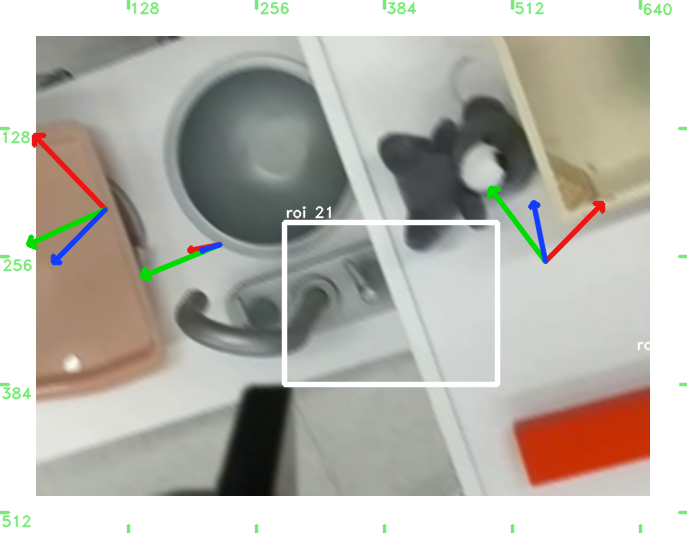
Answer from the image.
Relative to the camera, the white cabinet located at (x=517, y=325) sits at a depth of 50 centimeters.
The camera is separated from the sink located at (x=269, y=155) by 89 centimeters.
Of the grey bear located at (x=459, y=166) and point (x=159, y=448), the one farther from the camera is point (x=159, y=448).
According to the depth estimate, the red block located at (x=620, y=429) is 49 centimeters from the camera.
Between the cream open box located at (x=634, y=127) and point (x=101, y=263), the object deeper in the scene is point (x=101, y=263).
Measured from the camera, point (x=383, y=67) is 48 centimeters away.
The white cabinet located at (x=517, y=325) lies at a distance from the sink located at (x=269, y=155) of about 43 centimeters.
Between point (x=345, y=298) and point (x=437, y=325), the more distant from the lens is point (x=345, y=298).
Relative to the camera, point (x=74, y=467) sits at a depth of 153 centimeters.
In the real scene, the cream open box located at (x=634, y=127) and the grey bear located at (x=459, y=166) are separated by 8 centimeters, point to point.
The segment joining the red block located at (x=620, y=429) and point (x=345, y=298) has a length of 41 centimeters.
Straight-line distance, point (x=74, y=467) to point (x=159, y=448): 13 centimeters.
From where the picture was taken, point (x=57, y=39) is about 135 centimeters away.
